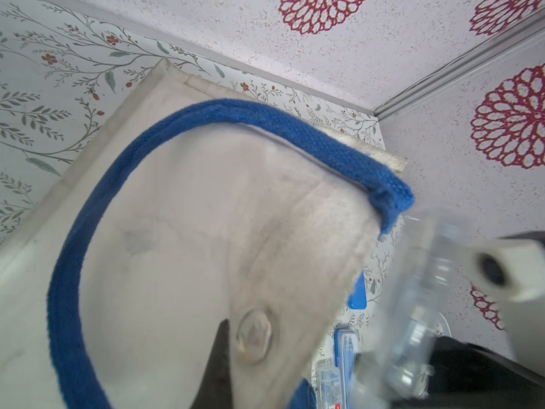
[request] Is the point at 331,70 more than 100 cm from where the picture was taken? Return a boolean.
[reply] False
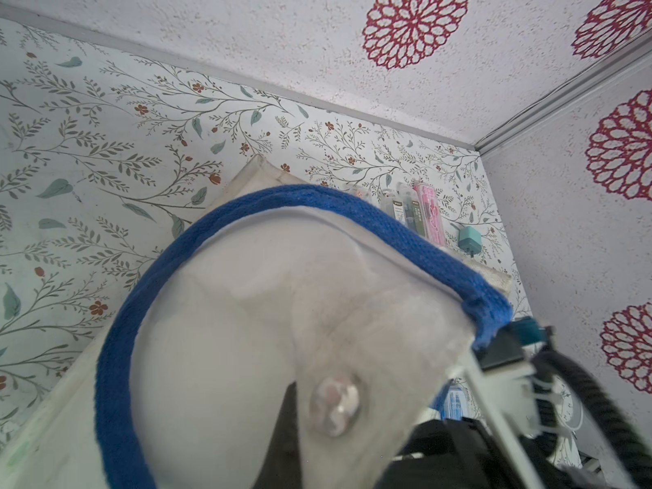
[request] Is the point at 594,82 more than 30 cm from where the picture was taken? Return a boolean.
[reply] True
